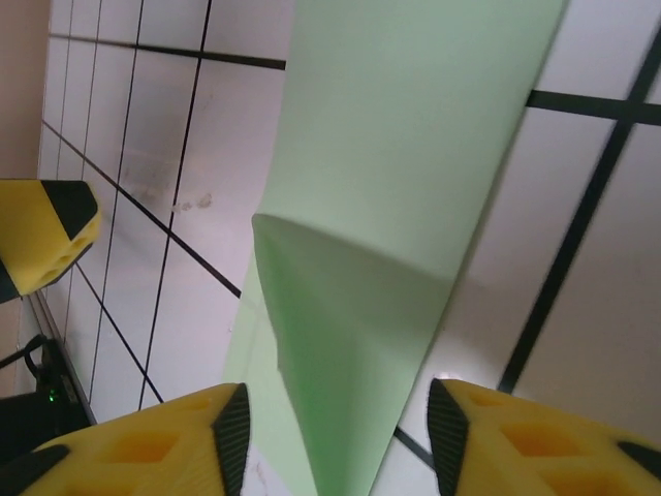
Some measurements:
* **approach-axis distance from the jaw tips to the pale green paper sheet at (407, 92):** 64 mm.
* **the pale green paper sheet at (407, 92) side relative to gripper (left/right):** Right.
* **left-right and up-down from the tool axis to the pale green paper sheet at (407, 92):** Right by 21 mm / up by 61 mm.
